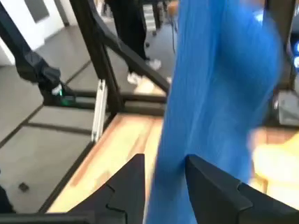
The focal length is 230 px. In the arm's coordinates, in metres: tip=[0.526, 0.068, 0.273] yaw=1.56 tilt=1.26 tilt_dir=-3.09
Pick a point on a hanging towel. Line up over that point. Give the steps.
Hanging towel: pixel (206, 84)
Spot straight below the gripper: (171, 164)
Offset right in the image ≈ 0.020 m
Offset up in the image ≈ 0.010 m
Image right, in the arm's axes = (cos(yaw), sin(yaw)) = (cos(1.56), sin(1.56)) = (0.011, 1.000)
Image up, in the arm's axes = (-sin(yaw), cos(yaw)) = (-1.000, 0.011)
Move = offset right · image right + offset up · image up = 0.020 · (0.011, 1.000) + 0.010 · (-1.000, 0.011) = (-0.010, 0.020) m
Target = tip + move = (0.526, 0.068) + (-0.010, 0.020) = (0.516, 0.088) m
Length of the move = √((-0.010)² + 0.020²) = 0.022 m
Lined up already (within 0.02 m)? 0.022 ≥ 0.02, so no
